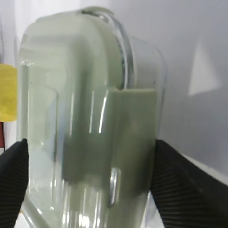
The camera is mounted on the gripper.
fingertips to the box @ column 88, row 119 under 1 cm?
no
